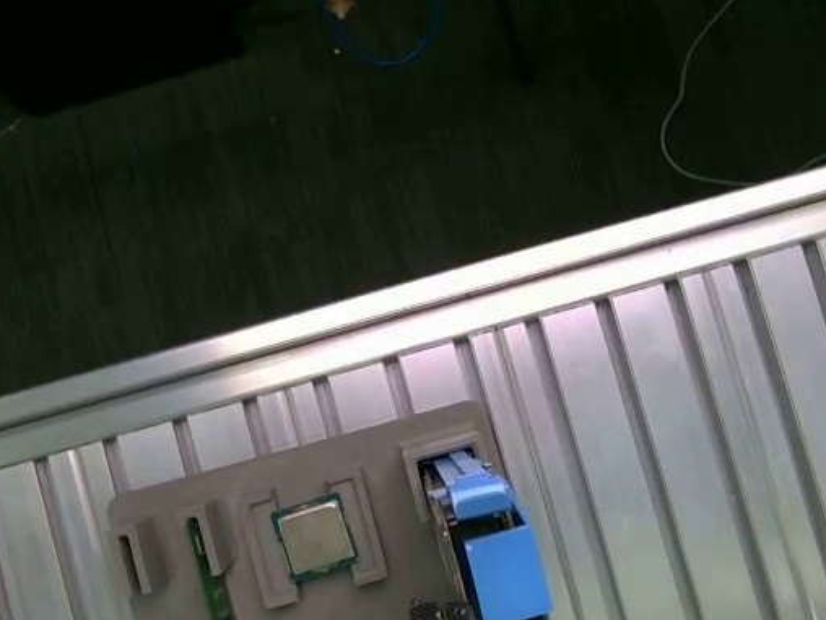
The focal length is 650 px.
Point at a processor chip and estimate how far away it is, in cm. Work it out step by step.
Location: (314, 536)
Edges: (304, 503), (326, 572)
Apparent span = sqrt((326 - 304)^2 + (572 - 503)^2) = 72 px
True span: about 3.7 cm
Depth = focal length * true span / apparent span = 650 * 3.7 / 72 = 33.4 cm
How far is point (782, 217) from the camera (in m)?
0.350
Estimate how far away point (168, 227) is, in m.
1.148
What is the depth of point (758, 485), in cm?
34.1
